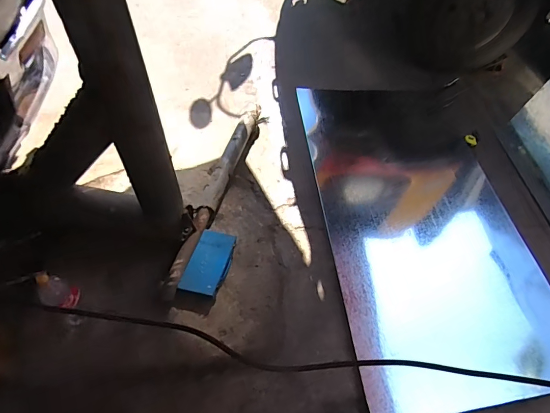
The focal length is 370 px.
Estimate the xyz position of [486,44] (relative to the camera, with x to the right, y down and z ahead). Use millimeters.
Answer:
(1308, -1004, 2154)

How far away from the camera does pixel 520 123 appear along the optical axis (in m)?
2.050

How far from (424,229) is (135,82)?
140.3 cm

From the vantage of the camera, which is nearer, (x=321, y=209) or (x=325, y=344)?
(x=325, y=344)

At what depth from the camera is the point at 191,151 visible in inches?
78.26

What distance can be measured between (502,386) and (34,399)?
156.6 centimetres

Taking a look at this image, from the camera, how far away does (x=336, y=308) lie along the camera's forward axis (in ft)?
5.050

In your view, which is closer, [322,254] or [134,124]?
[134,124]

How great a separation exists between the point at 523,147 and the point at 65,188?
2350 mm

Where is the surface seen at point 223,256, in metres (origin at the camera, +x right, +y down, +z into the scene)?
(-0.208, 0.213, 1.587)

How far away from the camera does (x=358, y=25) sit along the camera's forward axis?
214.5 centimetres

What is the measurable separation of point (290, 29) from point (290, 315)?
1.983 metres

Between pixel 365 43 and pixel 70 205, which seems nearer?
pixel 70 205

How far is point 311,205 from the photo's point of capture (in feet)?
5.985

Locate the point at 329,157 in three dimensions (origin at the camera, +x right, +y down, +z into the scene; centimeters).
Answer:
(43.6, -38.1, 284.1)

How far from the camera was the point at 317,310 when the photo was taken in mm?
1536

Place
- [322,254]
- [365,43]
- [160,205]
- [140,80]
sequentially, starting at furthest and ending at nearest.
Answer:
[365,43] → [322,254] → [160,205] → [140,80]

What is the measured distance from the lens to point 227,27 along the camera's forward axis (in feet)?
8.576

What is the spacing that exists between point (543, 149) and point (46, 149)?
7.759 feet

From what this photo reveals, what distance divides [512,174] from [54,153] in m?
2.164

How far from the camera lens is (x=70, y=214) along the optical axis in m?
1.513

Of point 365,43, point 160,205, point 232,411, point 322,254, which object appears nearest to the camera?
point 232,411

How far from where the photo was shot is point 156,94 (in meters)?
2.165
